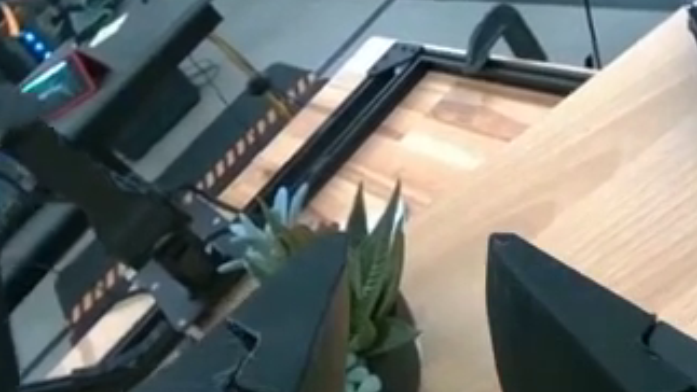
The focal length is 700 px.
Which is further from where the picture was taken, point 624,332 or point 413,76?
point 413,76

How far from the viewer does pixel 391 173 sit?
2.555 feet

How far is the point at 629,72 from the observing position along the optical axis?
43.3 centimetres

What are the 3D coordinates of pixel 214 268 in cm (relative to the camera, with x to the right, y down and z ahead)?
(-15.0, 8.0, 80.1)

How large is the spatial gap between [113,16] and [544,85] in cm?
110.2

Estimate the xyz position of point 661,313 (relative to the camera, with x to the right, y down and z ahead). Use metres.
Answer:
(0.142, 0.053, 0.320)

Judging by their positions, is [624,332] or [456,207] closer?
[624,332]

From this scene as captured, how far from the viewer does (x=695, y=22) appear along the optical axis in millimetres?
328

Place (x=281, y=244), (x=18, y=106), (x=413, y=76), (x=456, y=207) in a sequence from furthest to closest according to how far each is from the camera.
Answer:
(x=413, y=76) → (x=456, y=207) → (x=281, y=244) → (x=18, y=106)

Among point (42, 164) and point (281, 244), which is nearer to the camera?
point (281, 244)

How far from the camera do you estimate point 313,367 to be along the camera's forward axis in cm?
7.2

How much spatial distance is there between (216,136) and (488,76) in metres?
2.50

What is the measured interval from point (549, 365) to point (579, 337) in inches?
0.40

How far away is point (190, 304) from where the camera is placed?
79.9 cm

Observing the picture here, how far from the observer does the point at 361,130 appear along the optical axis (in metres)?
0.86

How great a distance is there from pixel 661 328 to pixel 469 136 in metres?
0.68

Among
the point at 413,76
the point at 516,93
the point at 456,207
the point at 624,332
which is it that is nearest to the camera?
the point at 624,332

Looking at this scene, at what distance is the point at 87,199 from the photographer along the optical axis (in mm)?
702

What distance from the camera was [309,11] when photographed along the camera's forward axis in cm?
385.1

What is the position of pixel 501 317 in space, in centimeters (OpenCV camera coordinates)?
(2.2, 1.7, 10.0)

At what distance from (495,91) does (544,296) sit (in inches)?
28.09

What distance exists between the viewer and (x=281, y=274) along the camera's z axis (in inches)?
3.57

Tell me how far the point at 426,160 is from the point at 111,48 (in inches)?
31.49
